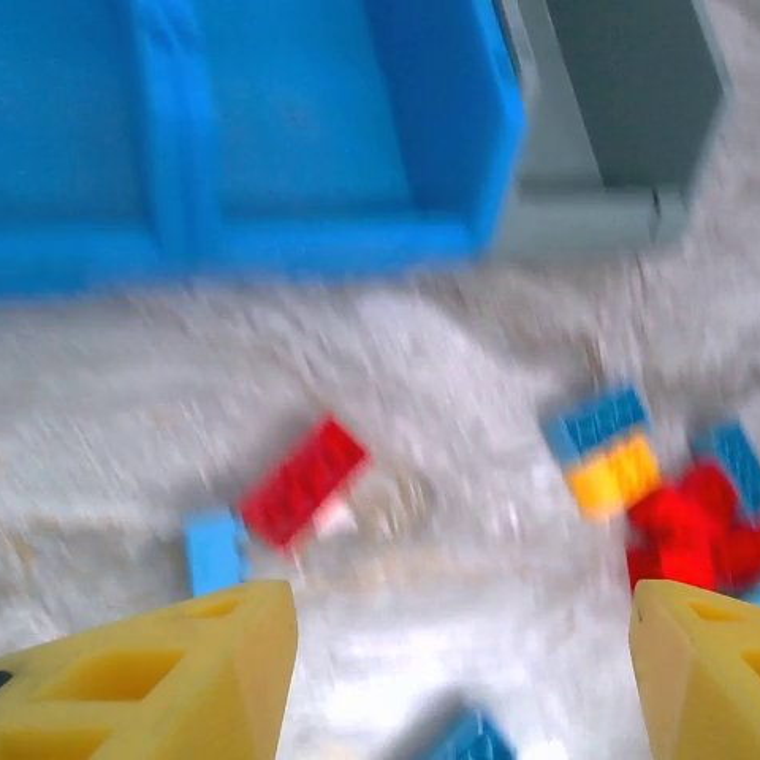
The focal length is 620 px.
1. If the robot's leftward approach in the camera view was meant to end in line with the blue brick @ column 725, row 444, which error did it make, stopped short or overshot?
overshot
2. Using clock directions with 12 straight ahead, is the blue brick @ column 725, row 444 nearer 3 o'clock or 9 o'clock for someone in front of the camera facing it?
9 o'clock
